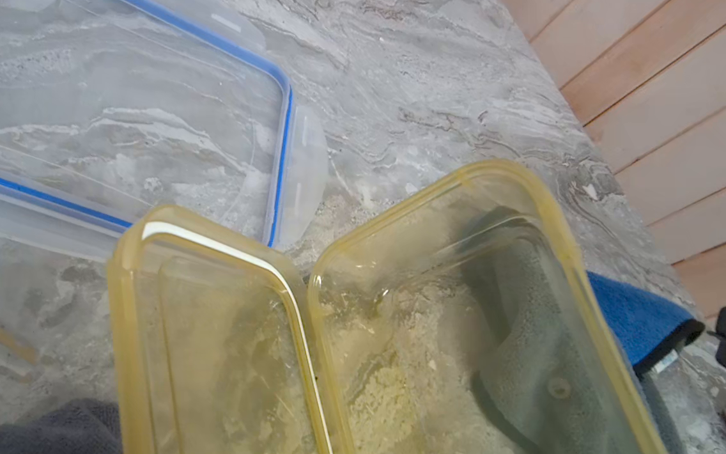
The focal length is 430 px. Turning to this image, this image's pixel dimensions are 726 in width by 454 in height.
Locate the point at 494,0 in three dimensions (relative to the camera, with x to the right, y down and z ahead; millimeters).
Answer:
(147, -248, 576)

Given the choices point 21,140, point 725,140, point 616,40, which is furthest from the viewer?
point 616,40

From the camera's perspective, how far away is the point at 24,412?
138 mm

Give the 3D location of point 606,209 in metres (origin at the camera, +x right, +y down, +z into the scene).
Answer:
(0.238, -0.013, 0.490)

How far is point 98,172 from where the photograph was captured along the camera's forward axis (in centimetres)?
19.7

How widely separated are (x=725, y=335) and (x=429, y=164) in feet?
0.65

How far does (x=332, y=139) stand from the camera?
305mm

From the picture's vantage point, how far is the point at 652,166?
57.3 cm

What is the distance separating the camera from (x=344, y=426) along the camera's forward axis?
208mm

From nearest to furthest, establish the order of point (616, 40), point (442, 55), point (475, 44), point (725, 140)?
point (442, 55) < point (475, 44) < point (725, 140) < point (616, 40)

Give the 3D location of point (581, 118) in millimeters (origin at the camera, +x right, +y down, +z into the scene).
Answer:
(261, -121, 607)

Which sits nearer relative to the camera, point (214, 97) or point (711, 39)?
point (214, 97)

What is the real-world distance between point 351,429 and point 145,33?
0.24 m

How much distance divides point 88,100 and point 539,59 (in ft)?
1.67

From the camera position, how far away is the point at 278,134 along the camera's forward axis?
0.911 feet

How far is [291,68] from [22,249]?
0.21 m

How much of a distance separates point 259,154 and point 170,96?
0.196 ft

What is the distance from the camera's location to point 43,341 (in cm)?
15.2

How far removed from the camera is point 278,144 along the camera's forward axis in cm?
27.4

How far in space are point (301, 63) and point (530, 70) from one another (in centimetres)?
31.8

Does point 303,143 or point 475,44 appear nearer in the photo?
point 303,143

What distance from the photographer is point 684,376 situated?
0.43 m

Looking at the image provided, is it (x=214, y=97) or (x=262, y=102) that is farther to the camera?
(x=262, y=102)
